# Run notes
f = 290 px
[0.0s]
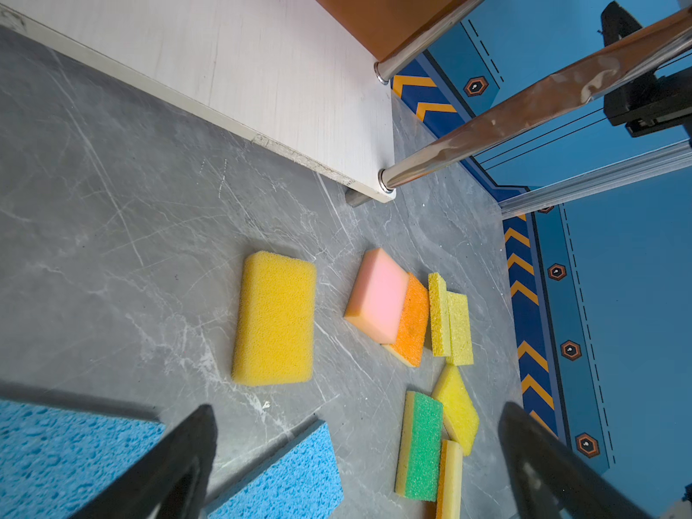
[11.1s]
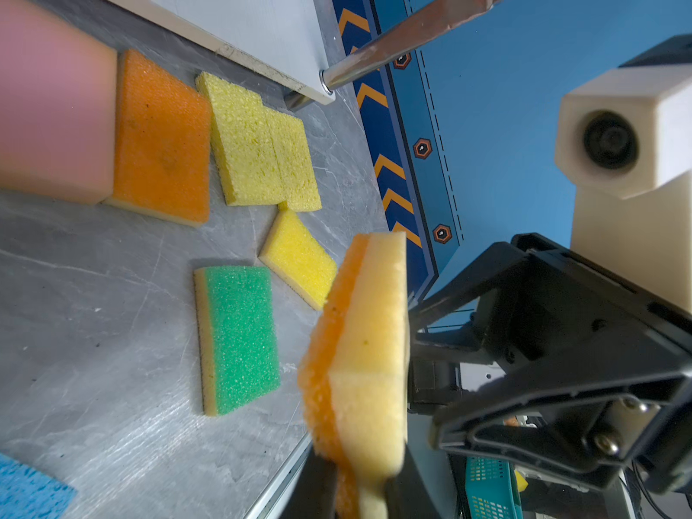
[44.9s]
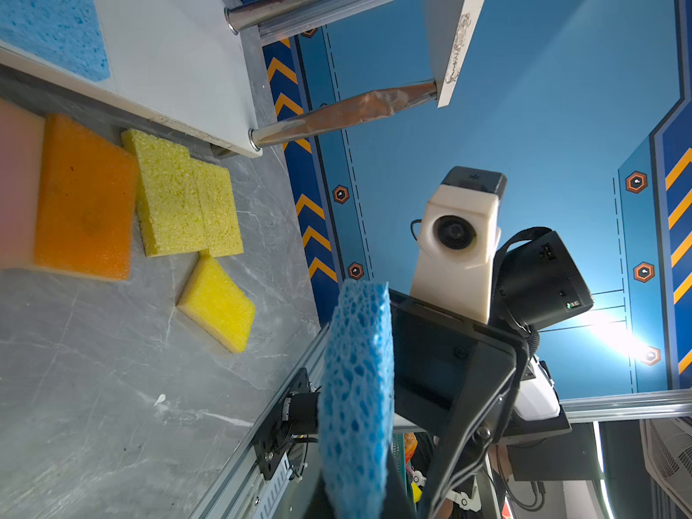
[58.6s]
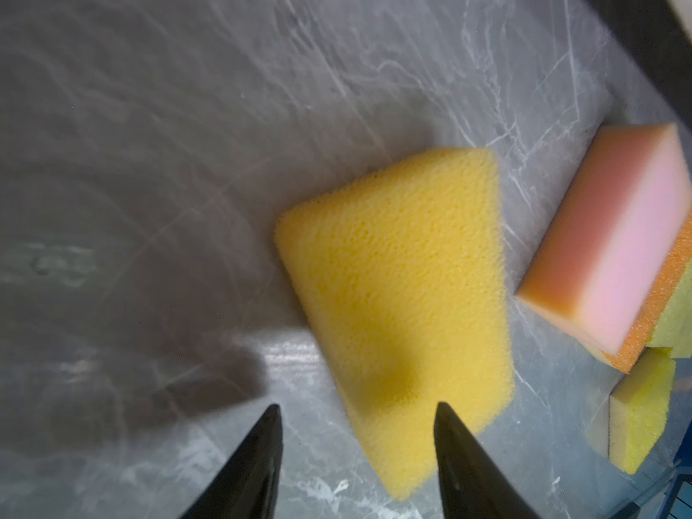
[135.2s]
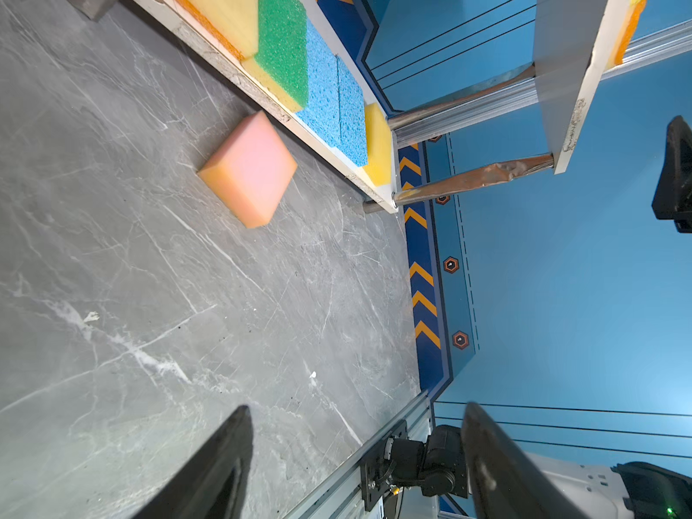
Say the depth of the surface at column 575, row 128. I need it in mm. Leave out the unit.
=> 334
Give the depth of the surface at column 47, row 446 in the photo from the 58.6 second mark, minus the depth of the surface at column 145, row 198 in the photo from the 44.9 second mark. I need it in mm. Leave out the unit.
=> -221
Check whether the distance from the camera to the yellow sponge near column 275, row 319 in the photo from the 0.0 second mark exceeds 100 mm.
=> Yes
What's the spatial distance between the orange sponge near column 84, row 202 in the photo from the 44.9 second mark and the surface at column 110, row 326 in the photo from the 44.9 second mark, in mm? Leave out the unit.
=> 101
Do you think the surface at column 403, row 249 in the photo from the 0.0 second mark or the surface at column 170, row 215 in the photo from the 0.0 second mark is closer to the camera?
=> surface at column 170, row 215 in the photo from the 0.0 second mark
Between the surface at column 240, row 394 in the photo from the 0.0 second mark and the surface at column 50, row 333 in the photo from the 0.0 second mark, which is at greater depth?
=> surface at column 240, row 394 in the photo from the 0.0 second mark
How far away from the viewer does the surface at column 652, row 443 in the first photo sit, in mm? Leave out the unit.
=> 585
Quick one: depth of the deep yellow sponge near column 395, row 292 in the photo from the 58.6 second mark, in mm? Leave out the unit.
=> 85
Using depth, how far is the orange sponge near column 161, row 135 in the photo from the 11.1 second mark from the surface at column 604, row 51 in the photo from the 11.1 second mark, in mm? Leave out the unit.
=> 721
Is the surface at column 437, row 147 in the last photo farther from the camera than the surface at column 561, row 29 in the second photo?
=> Yes
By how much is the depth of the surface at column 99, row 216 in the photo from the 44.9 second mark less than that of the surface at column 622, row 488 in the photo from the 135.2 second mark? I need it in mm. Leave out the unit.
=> 112
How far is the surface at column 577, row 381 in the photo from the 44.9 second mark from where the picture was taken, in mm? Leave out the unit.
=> 729
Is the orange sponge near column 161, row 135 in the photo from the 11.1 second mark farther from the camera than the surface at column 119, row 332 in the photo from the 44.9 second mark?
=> No
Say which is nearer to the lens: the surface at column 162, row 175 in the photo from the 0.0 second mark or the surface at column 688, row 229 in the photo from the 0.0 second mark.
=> surface at column 162, row 175 in the photo from the 0.0 second mark
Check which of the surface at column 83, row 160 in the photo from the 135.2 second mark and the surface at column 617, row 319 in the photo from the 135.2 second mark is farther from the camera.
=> surface at column 617, row 319 in the photo from the 135.2 second mark
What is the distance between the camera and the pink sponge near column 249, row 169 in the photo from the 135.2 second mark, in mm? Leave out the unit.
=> 290
